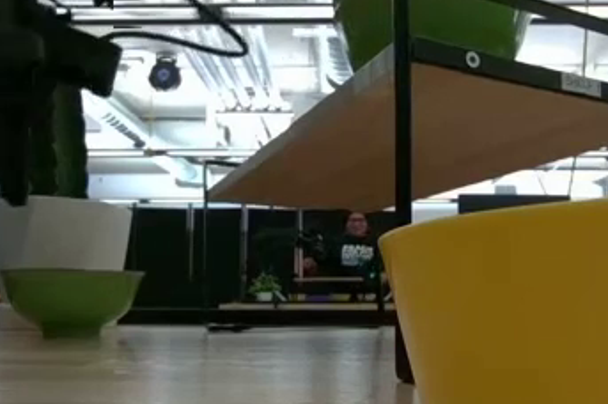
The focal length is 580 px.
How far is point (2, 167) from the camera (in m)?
0.409
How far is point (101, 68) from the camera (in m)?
0.438
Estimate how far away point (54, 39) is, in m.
0.422
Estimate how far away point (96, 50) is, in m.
0.438
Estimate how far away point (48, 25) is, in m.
0.426
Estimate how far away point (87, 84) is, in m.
0.468
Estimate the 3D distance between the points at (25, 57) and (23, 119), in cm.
6.8
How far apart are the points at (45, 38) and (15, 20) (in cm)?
1.8
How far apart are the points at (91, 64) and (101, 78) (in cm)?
1.7
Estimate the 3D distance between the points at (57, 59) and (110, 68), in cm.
3.7
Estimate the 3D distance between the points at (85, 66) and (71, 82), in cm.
4.6
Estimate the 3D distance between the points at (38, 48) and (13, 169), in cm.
10.0
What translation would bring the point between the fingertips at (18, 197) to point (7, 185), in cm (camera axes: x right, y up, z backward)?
0.0, 0.8, 1.4
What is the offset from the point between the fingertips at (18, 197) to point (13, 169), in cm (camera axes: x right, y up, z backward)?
0.4, 1.9, 1.4
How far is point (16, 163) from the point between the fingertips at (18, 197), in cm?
2.8
